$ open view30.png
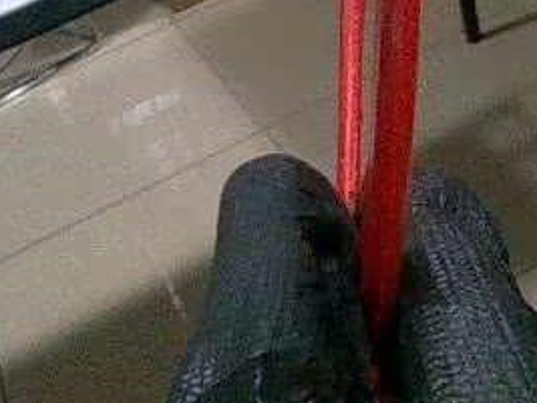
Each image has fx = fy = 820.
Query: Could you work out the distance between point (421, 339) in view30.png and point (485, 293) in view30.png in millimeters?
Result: 7
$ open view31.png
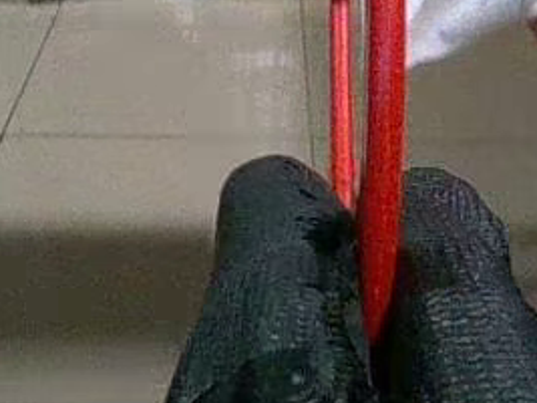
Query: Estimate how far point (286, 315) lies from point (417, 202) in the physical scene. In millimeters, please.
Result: 23
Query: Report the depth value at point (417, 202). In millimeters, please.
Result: 80
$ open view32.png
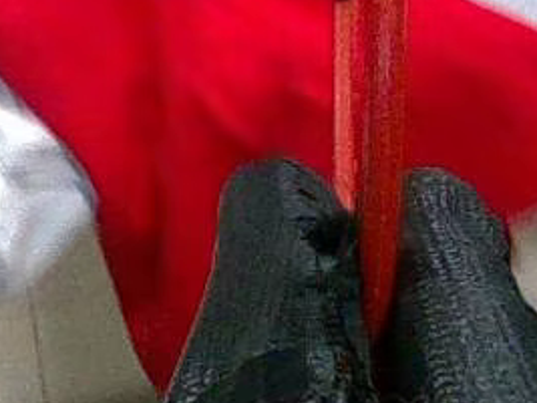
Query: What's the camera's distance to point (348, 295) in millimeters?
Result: 68
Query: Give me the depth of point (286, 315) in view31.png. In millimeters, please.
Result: 63
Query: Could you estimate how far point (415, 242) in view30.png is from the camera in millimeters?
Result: 74
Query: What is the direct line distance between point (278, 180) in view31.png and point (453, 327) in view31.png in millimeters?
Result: 27
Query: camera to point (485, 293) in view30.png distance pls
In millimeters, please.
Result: 69
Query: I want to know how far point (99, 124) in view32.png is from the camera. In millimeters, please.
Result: 316
